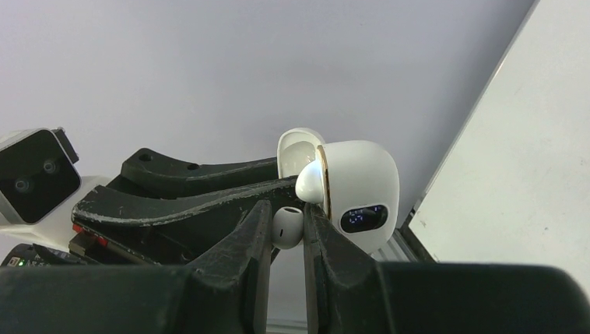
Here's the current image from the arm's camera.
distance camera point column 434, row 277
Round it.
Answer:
0.03 m.
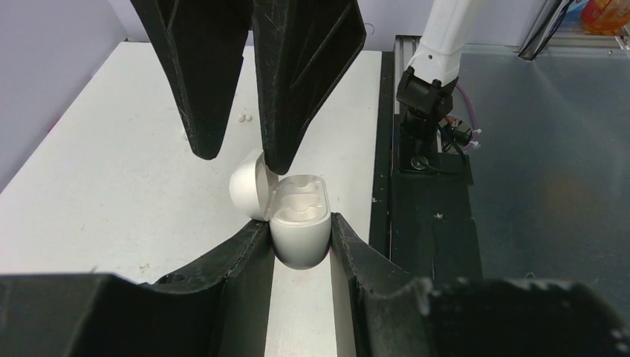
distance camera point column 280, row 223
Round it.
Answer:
0.12 m.
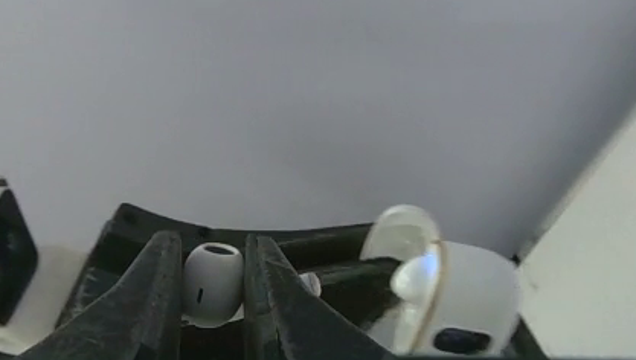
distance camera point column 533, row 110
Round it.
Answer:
0.64 m.
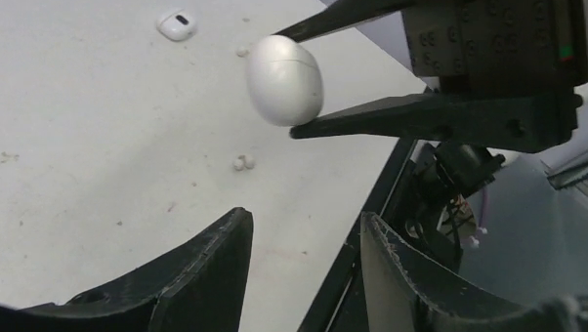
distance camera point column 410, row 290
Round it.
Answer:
0.08 m.
